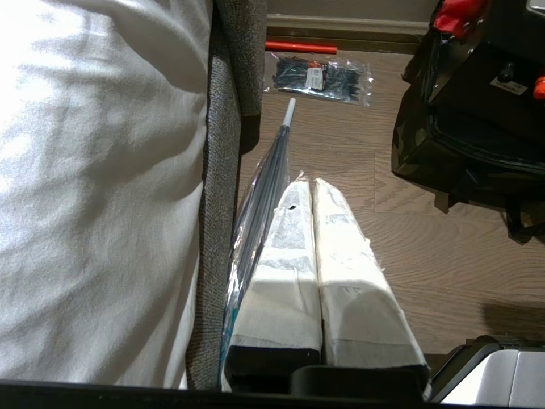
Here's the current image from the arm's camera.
The distance between the lens and the surface at (x=429, y=291) is 66.3 cm.
The distance between the lens and the bag at (x=422, y=148) is 61.2 cm.
The distance between the lens and the surface at (x=12, y=309) is 13.7 cm.
The distance between the lens and the surface at (x=95, y=119) is 18.3 cm.
